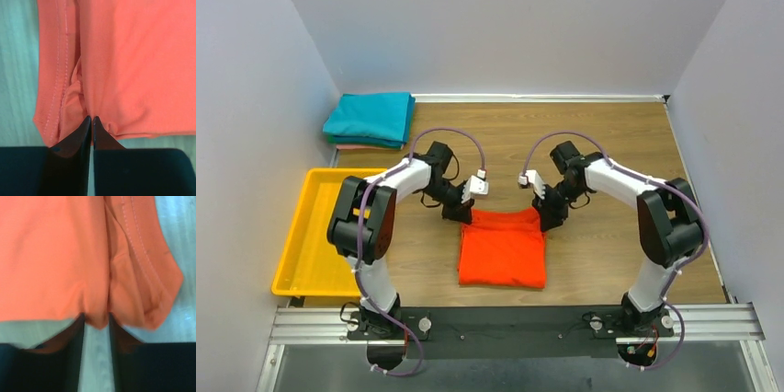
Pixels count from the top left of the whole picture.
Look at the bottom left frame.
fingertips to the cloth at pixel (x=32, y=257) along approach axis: 5.5 centimeters
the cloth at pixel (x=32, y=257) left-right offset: Left: 6.6 centimeters
